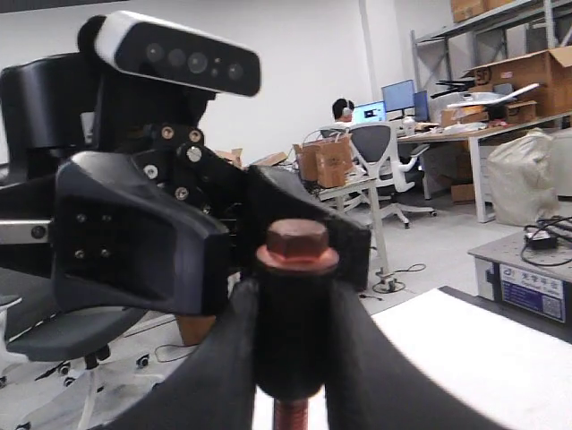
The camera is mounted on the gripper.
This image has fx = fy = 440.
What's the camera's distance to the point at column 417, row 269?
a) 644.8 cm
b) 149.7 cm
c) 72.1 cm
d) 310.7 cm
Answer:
d
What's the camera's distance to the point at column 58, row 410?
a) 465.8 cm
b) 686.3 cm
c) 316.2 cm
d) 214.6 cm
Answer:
d
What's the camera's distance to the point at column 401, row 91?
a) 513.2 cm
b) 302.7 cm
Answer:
a
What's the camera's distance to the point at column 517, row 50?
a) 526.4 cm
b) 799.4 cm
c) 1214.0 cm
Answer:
a
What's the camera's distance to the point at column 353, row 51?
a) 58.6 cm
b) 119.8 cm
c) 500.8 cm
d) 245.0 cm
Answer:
c
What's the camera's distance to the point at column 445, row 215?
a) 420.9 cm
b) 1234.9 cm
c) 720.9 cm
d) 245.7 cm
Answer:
a
